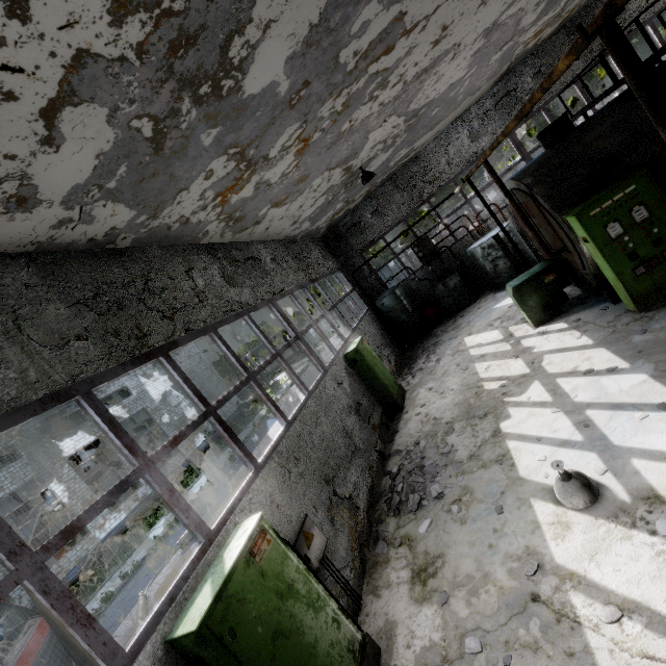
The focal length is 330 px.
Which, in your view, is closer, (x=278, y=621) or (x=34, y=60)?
(x=34, y=60)

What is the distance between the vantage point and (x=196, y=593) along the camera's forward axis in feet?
11.5

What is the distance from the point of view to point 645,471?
4121mm

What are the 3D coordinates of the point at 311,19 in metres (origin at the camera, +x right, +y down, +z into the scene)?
(-0.26, -3.84, 4.07)

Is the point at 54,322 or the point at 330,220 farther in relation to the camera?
the point at 330,220

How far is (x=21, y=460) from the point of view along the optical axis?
21547 millimetres

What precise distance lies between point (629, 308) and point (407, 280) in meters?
10.0

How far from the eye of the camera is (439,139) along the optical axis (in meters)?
14.6

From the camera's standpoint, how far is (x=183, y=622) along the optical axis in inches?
125

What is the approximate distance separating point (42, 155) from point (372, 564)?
723 centimetres

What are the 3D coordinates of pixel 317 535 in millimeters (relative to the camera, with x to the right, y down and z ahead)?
(-240, 3215, 5289)

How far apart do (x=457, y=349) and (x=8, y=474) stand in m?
27.4

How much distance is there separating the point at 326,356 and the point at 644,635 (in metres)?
31.5

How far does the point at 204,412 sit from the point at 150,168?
11.4 ft

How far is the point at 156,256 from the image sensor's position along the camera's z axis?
6.16 metres

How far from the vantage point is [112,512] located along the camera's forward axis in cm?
2381

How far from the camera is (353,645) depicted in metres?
4.14

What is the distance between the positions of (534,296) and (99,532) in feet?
95.5

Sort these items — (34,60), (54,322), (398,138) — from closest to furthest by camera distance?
(34,60), (54,322), (398,138)

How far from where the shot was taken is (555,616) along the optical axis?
349 cm

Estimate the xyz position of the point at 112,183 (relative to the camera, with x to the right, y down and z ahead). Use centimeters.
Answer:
(-279, -189, 422)

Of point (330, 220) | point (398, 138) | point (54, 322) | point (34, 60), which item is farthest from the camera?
point (330, 220)

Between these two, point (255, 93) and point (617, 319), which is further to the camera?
point (617, 319)
